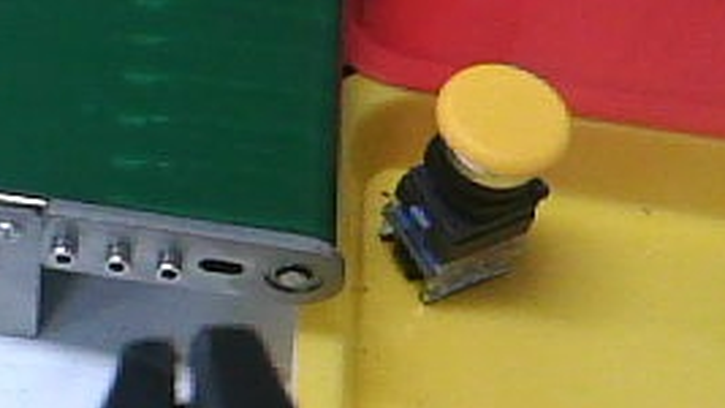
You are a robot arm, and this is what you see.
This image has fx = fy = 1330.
1. Is the breadth of the yellow button smaller than 2 cm?
(a) Yes
(b) No
b
2. Give me the range from the camera to the yellow button.
(a) 3.9 cm
(b) 17.6 cm
(c) 8.3 cm
(d) 37.5 cm
d
